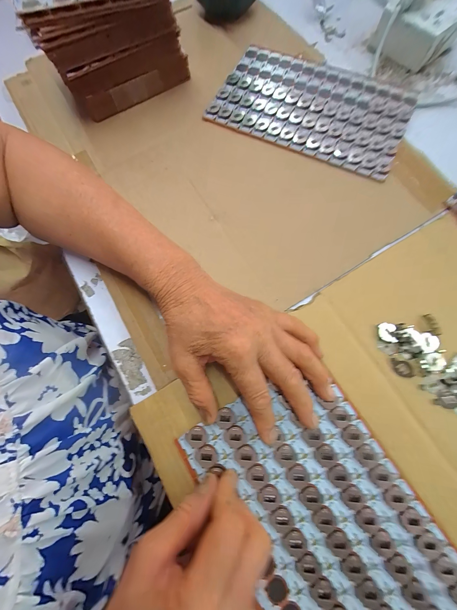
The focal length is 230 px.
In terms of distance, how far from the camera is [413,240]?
10.22 inches

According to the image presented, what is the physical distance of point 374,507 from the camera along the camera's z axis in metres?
0.192

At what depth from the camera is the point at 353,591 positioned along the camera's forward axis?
177 mm

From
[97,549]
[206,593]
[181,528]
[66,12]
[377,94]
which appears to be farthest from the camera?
[377,94]

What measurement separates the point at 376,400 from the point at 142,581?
0.223 meters

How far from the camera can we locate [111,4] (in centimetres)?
23.1

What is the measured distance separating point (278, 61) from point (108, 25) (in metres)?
0.228

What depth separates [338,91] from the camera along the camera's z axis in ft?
1.042

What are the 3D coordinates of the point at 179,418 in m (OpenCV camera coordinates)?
(-0.046, 0.107, 0.217)

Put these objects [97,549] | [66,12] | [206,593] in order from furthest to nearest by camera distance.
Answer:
1. [66,12]
2. [97,549]
3. [206,593]

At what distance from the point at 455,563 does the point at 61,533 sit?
0.307m

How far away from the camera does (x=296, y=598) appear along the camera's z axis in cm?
17.8

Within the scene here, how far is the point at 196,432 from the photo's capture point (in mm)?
209

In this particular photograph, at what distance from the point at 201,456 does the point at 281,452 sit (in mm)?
72

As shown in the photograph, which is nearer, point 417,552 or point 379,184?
point 417,552

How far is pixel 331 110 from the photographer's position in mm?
308

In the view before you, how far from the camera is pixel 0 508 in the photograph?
0.147 m

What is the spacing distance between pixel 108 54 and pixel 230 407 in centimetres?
40.6

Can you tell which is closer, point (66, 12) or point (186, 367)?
point (186, 367)

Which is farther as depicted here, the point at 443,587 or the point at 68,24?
the point at 68,24

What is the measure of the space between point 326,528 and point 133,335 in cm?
23.9

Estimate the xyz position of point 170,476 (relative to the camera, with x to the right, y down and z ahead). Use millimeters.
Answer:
(-51, 151, 202)

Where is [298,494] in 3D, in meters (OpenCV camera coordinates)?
(0.060, 0.162, 0.195)
